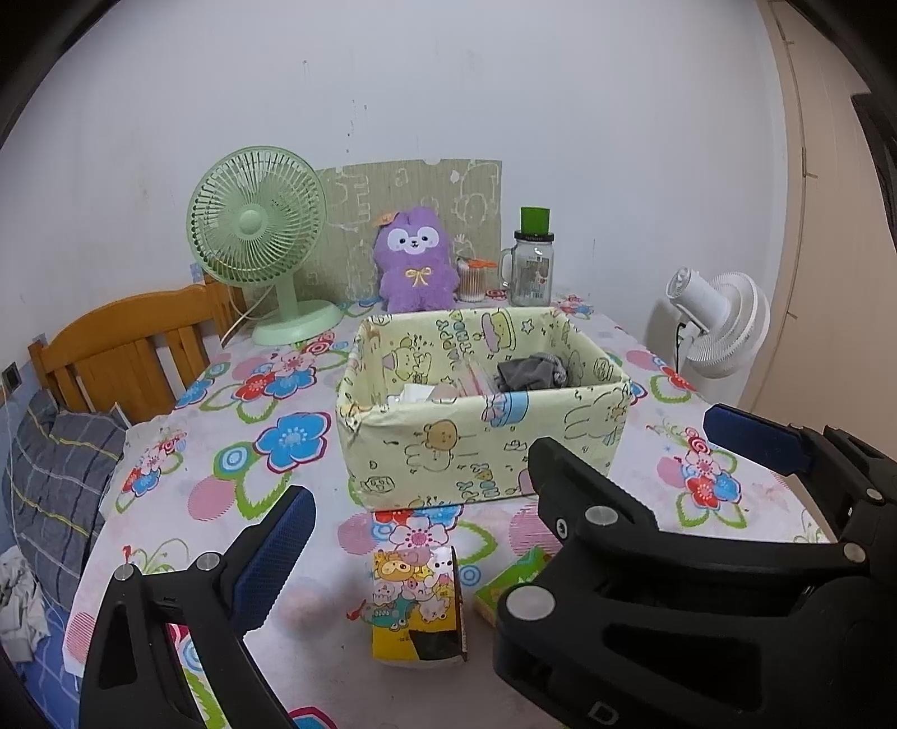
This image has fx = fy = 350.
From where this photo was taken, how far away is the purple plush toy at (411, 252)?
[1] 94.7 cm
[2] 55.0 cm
2
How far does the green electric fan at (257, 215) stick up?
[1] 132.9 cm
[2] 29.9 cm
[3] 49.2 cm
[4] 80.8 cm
2
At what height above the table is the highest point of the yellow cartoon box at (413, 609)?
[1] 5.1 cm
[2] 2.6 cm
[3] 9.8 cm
2
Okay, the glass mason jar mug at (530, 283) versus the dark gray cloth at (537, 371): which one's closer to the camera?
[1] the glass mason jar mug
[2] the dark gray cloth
2
